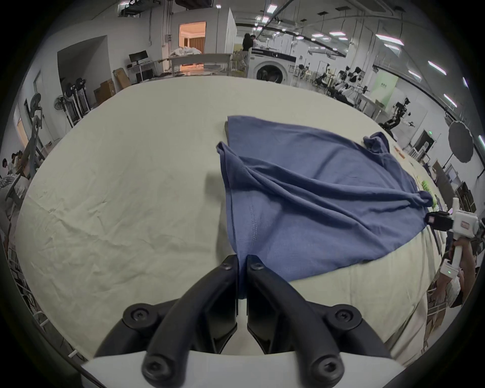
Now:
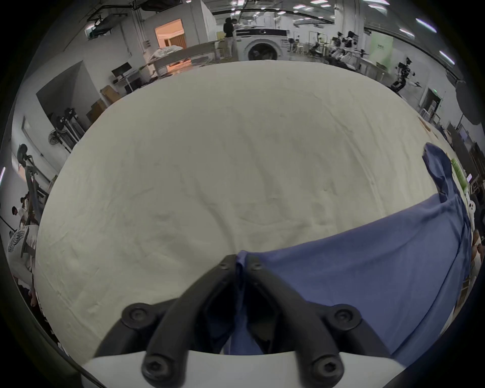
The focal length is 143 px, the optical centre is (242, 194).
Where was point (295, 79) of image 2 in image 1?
[287, 101]
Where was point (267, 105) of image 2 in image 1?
[262, 114]
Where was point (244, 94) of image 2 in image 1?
[248, 104]
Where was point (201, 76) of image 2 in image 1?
[217, 84]
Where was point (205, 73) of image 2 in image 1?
[220, 82]
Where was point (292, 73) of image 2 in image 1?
[288, 96]
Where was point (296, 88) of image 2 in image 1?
[285, 107]
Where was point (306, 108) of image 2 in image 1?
[287, 120]
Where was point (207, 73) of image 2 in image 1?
[222, 82]
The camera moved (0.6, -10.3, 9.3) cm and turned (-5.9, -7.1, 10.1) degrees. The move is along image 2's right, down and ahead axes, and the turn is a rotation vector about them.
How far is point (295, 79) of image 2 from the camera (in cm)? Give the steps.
In image 1: (287, 101)
Lens distortion: too large to triangulate
Depth by eye ≈ 31.4 cm
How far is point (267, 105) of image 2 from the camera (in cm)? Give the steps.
In image 1: (262, 114)
Lens distortion: too large to triangulate
Depth by eye ≈ 22.6 cm
